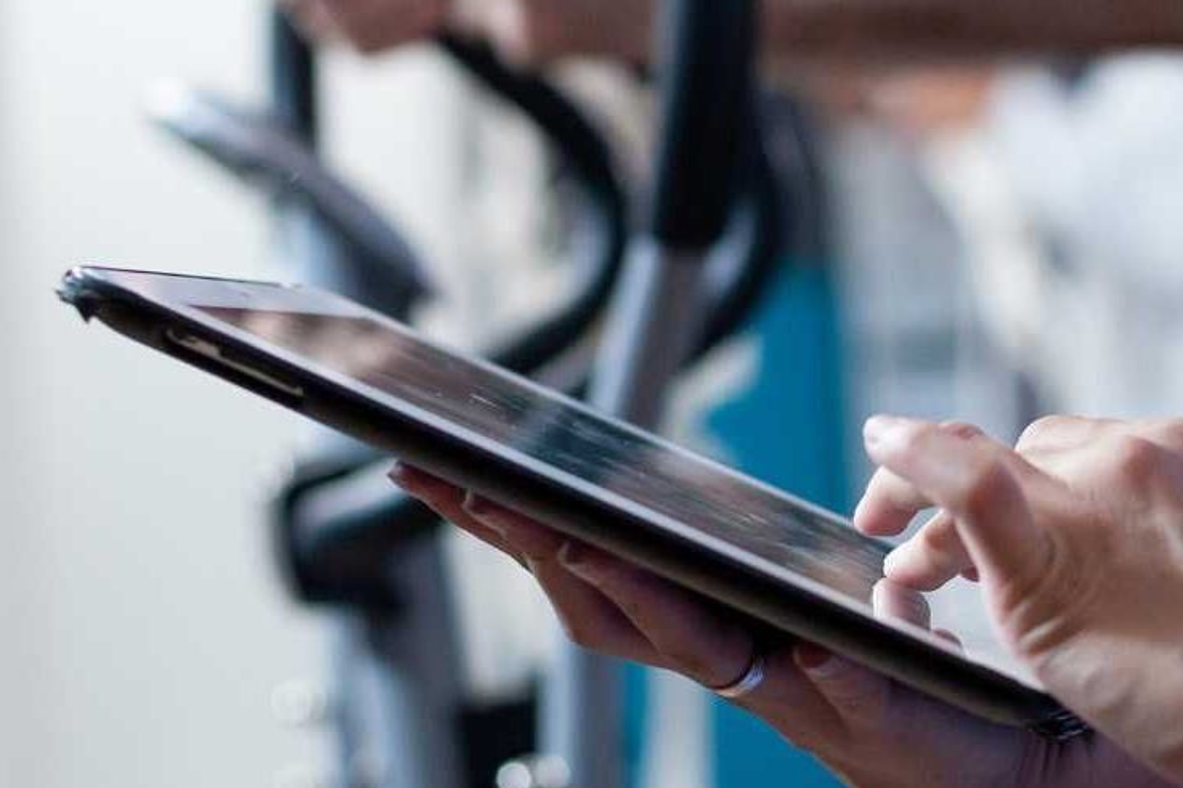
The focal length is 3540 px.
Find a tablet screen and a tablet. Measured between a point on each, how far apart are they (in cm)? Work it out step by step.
Tablet screen: pixel (597, 451), depth: about 76.5 cm
Tablet: pixel (561, 471), depth: about 71.7 cm
Offset in the image plane: about 0.6 cm
Depth offset = 76.5 - 71.7 = 4.8 cm
Straight-line distance = sqrt(offset in the image plane^2 + depth offset^2) = sqrt(0.6^2 + 4.8^2) = 4.8 cm
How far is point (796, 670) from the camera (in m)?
0.792
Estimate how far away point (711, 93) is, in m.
1.053
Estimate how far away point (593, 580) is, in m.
0.762
